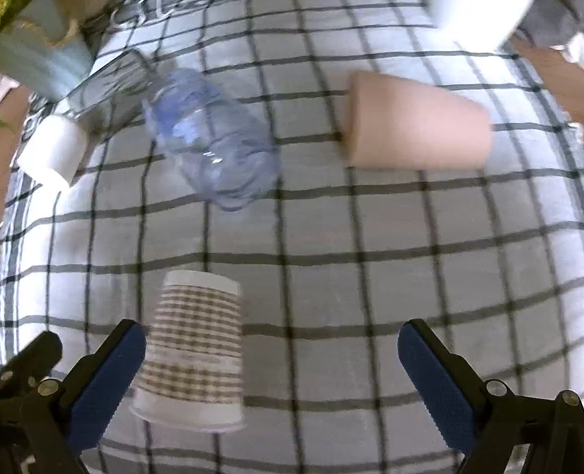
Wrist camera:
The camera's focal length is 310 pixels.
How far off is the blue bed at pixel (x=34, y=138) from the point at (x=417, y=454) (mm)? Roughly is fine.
Can't see any blue bed.

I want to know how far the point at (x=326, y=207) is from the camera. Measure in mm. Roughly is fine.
238

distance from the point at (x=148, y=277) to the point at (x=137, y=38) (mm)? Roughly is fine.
356

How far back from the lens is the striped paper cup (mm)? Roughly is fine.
161

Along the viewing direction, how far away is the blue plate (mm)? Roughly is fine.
Not in frame.

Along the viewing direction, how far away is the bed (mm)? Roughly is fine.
Not in the image.

